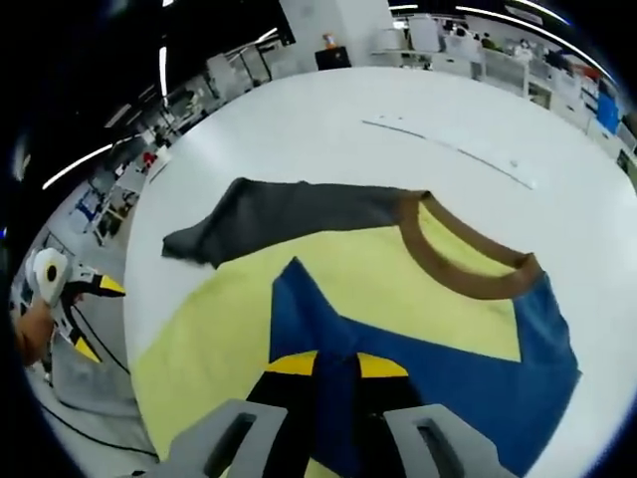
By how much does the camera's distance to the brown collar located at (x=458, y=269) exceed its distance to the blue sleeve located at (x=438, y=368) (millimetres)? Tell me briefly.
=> About 29 mm further away.
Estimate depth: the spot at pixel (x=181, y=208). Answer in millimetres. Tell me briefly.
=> Depth: 339 mm.
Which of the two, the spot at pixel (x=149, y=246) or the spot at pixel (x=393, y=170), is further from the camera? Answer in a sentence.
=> The spot at pixel (x=149, y=246), it's more distant.
